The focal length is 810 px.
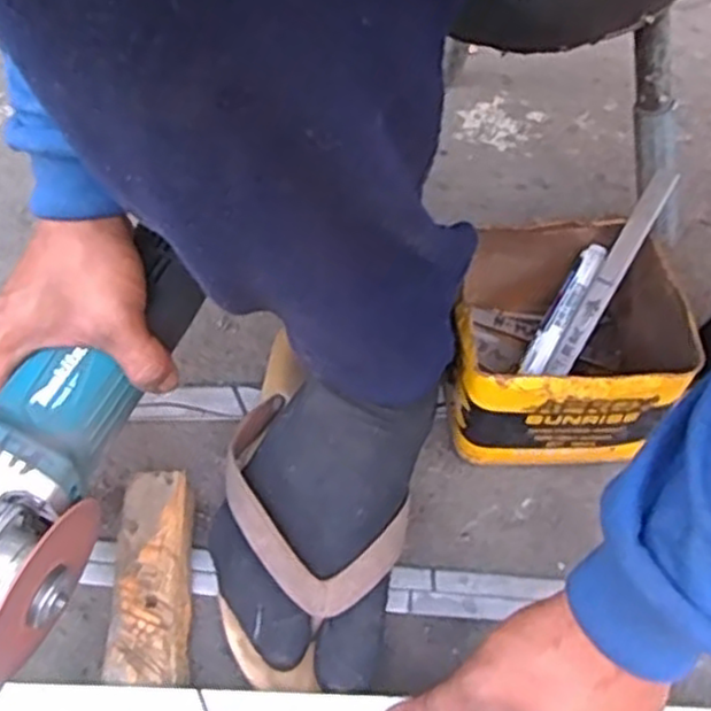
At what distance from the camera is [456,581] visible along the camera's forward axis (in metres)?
0.456

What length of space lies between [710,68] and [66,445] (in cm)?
67.2

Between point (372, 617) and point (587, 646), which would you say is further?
point (372, 617)

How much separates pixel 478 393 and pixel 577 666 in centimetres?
14.9

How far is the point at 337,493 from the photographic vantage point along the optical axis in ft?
1.385

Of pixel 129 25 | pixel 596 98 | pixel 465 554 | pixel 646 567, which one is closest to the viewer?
pixel 129 25

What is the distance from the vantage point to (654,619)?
1.017 ft

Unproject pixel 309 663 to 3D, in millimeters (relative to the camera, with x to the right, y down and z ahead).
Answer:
(-24, 153, 406)

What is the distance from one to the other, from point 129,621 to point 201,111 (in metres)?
0.293

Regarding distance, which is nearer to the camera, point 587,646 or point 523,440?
point 587,646

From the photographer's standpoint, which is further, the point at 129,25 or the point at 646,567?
the point at 646,567

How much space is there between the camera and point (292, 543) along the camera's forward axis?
41.6cm

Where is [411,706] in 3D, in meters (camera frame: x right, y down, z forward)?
(0.024, 0.159, 0.375)

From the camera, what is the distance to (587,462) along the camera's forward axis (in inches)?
19.60

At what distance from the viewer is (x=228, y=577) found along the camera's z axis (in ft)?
1.393

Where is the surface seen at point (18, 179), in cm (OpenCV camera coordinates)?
(-27.6, -14.4, 63.1)

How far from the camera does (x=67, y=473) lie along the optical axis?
1.208ft

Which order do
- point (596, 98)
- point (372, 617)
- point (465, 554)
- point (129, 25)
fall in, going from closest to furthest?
point (129, 25) → point (372, 617) → point (465, 554) → point (596, 98)

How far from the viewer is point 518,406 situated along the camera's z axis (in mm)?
445

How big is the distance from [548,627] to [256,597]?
14.5cm

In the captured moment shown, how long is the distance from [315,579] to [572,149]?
0.440 meters

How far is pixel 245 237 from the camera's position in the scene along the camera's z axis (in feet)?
0.777
